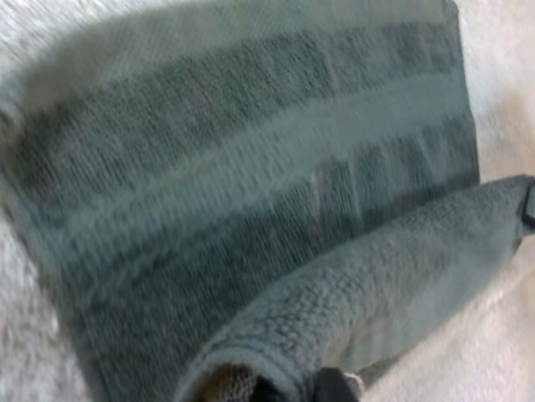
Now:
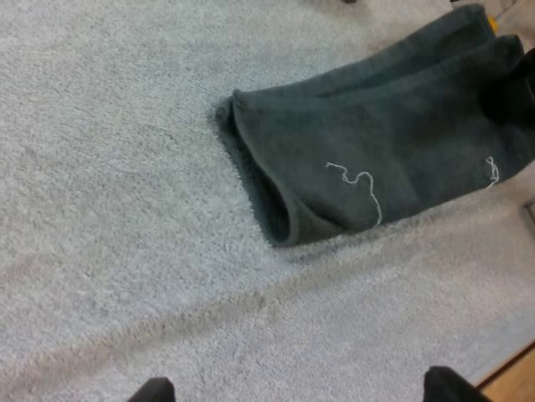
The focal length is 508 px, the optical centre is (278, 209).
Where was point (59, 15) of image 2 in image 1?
out of view
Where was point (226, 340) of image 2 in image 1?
out of view
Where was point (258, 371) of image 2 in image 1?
out of view
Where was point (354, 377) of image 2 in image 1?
out of view
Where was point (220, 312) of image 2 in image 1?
out of view
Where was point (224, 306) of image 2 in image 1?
out of view
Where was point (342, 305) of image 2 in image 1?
out of view
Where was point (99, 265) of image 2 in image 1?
out of view
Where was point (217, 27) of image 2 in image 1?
out of view
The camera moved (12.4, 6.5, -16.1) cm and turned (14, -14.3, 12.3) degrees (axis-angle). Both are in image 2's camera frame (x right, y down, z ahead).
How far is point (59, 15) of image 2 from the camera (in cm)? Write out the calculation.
In image 1: out of view, so can't triangulate
Depth by eye: about 32.0 cm
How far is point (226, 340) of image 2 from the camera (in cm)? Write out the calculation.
In image 1: out of view, so can't triangulate
Depth by eye: about 30.4 cm
